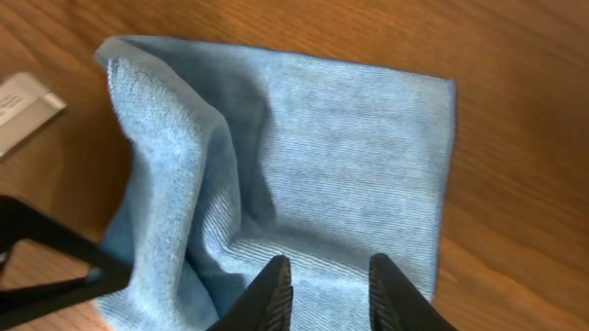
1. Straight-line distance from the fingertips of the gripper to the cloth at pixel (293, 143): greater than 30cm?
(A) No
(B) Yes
A
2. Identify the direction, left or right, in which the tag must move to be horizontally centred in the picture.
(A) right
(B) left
A
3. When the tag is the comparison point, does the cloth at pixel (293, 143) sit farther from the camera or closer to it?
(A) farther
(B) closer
A
